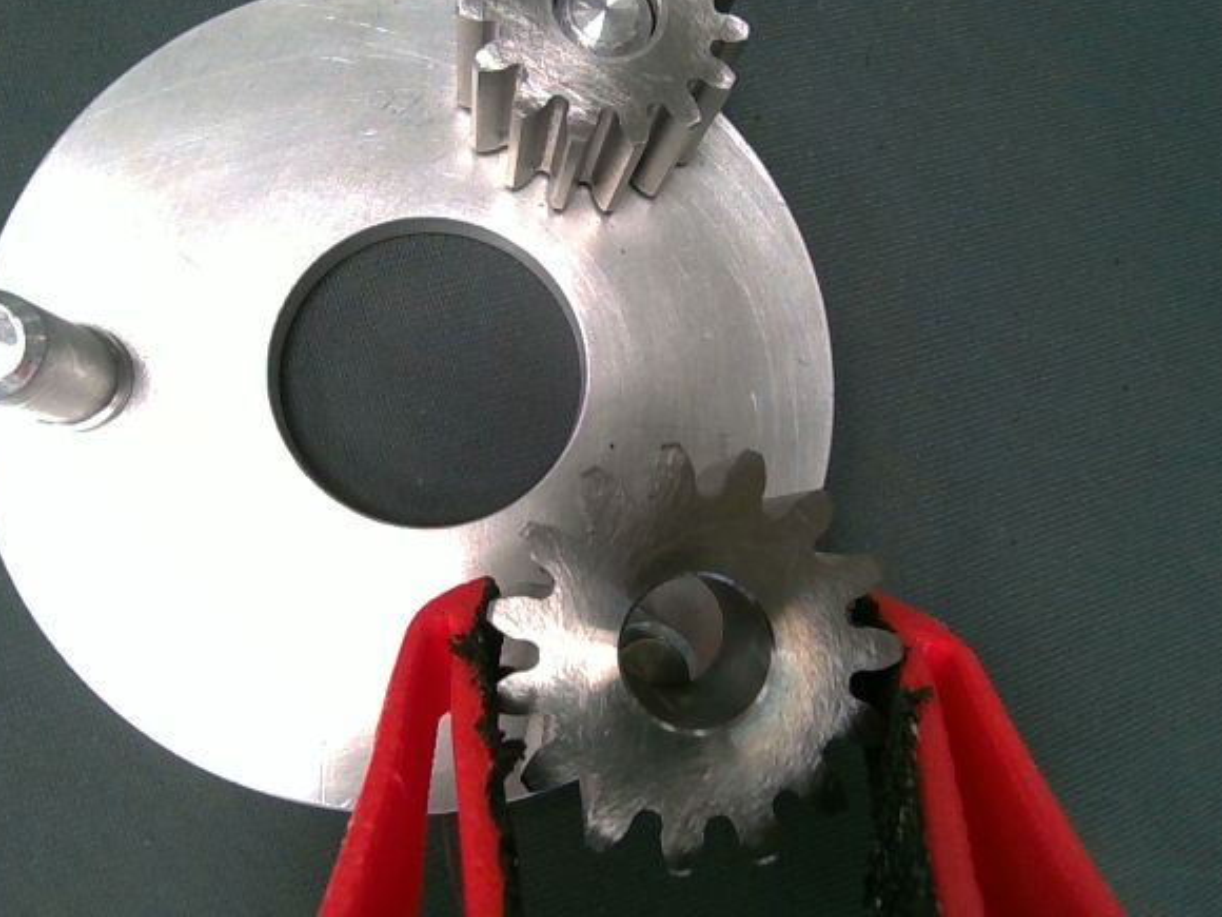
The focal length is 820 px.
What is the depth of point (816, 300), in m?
0.139
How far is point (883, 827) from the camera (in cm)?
7.6
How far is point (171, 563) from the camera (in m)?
0.120
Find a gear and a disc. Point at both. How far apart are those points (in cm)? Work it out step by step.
Gear: pixel (595, 43), depth: about 10.6 cm
Disc: pixel (230, 606), depth: about 12.0 cm
Gap across the image: about 9.3 cm
Depth gap = 12.0 - 10.6 = 1.4 cm
Straight-line distance = sqrt(gap across the image^2 + depth gap^2) = sqrt(9.3^2 + 1.4^2) = 9.4 cm
